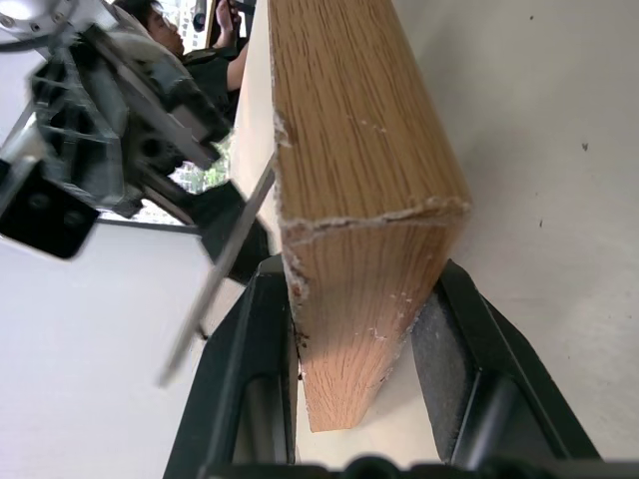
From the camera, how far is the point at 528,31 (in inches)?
3.97

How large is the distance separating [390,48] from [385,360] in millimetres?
78

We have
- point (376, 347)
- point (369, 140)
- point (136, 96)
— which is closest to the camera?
point (369, 140)

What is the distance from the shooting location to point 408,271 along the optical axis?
0.069m

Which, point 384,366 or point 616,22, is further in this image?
point 384,366

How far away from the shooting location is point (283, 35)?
3.38 inches

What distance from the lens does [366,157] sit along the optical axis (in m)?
0.066

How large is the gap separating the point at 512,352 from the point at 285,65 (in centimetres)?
7.0

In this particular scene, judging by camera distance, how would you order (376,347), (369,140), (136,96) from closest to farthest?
1. (369,140)
2. (376,347)
3. (136,96)

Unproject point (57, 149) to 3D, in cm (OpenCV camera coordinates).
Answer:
(-8.3, -2.9, 12.4)

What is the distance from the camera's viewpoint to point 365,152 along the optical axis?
67 mm

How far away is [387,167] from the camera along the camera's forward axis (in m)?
0.065

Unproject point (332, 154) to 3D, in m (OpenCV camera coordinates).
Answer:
(0.002, -0.015, 0.066)

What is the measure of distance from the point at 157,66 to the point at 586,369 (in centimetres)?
16.3

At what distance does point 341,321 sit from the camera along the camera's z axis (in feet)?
0.255

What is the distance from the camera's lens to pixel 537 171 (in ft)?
0.309

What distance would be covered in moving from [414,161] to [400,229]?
0.49 inches

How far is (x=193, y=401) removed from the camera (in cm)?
6.3

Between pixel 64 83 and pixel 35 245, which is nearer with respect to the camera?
pixel 64 83

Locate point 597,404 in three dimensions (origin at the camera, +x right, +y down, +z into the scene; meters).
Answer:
(0.053, 0.031, 0.075)

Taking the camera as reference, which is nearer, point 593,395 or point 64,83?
point 593,395

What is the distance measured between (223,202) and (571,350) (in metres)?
0.143
